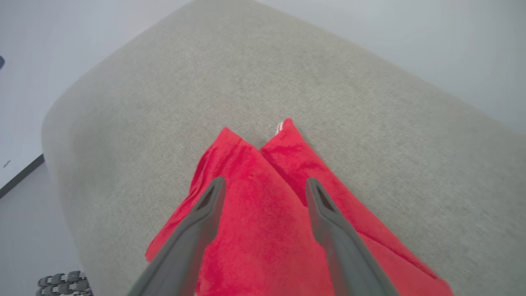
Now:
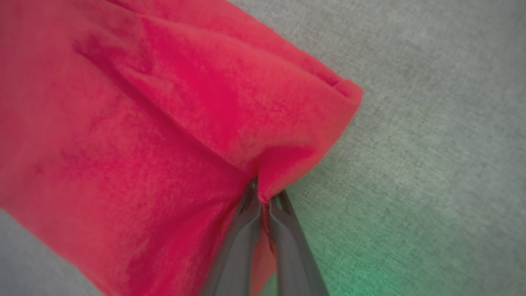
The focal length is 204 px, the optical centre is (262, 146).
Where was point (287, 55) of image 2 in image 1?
[403, 255]
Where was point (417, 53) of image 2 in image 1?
[476, 269]
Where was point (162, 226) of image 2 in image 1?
out of view
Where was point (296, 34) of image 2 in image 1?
[407, 240]
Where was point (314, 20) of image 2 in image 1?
[418, 233]
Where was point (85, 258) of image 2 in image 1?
out of view
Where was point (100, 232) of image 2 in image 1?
out of view
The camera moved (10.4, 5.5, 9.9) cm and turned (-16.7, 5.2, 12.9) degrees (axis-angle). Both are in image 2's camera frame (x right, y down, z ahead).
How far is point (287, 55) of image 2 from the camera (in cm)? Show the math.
Match in image 1: (403, 255)
Lens distortion: small
Corrected for the turn = (403, 255) rotated by (16.7, -5.2, -12.9) degrees = (379, 157)
Shift in y = 157 - 55 = 102 px
Pixels from centre = 157 - 146 = 11 px
Depth = (focal length * move down - pixels from centre * move ahead) / shift = (204 * 5.5 - 11 * 9.9) / 102 = (1122 - 108.9) / 102 = 1013.1 / 102 = 9.9 cm
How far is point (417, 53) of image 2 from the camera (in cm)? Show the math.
Match in image 1: (476, 269)
Lens distortion: too large to triangulate
Estimated depth: about 9.4 cm
